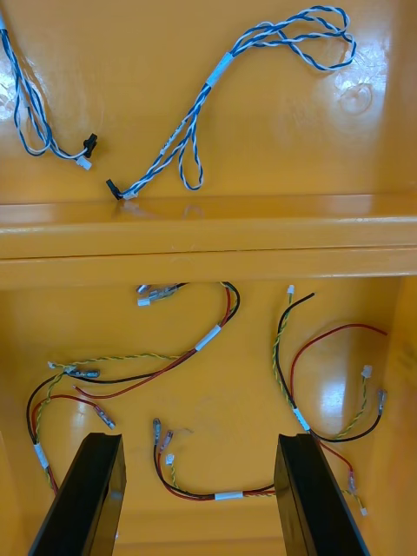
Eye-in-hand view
lens-to-pixel x=217, y=507 distance: 30 centimetres
lens-to-pixel x=299, y=284 distance: 24 centimetres
lens-to-pixel x=248, y=296 distance: 24 centimetres
